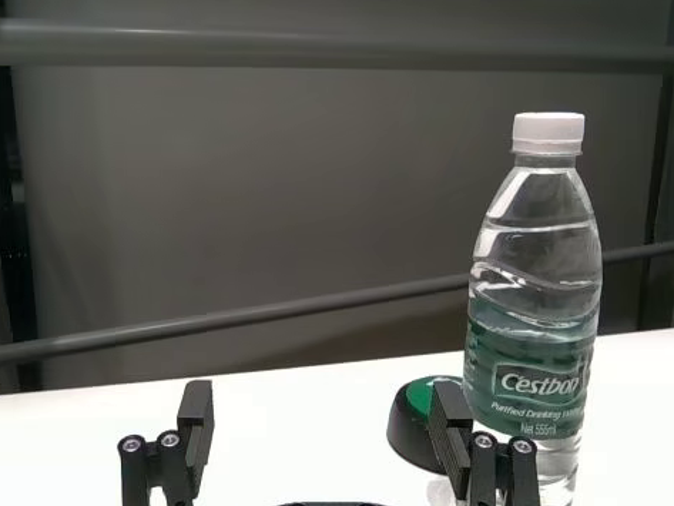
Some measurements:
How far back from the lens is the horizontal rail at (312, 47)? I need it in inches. 26.6 in
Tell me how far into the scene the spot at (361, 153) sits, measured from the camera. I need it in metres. 0.988 m
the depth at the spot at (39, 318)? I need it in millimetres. 828 mm
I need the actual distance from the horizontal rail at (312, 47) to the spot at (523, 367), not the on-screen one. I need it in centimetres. 51.0 cm
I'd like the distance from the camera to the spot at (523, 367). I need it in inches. 11.2 in
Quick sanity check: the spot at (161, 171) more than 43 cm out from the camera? yep
